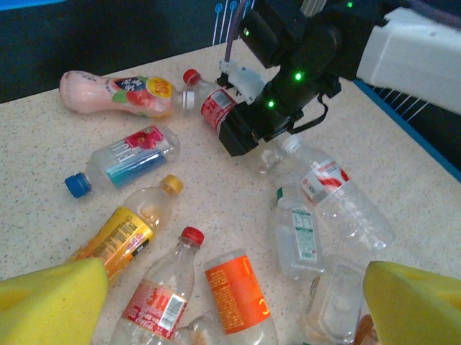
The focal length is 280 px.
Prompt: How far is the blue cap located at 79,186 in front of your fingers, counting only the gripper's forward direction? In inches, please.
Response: 9.8 inches

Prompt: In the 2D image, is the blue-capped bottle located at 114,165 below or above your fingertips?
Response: above

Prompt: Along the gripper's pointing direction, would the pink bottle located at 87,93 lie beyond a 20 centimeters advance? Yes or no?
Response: yes

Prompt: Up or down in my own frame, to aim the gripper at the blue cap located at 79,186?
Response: down

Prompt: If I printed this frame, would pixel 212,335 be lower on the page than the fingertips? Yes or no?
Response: yes

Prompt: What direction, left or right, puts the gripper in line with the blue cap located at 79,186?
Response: left

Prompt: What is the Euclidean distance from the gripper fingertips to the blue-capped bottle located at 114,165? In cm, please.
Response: 33.1 centimeters

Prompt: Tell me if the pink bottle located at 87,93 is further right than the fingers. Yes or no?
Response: no

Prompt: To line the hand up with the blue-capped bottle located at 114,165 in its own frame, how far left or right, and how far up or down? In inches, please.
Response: left 6.5 inches, then down 3.6 inches

